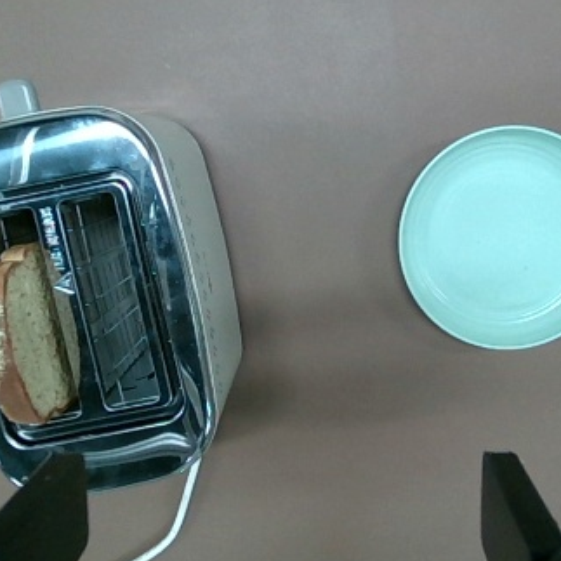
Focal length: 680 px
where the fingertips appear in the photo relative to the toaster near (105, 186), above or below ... below
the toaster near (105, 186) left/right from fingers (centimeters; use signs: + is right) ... -12.9
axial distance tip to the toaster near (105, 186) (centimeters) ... 25.9
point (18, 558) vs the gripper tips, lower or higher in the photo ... lower
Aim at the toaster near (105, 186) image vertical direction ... up
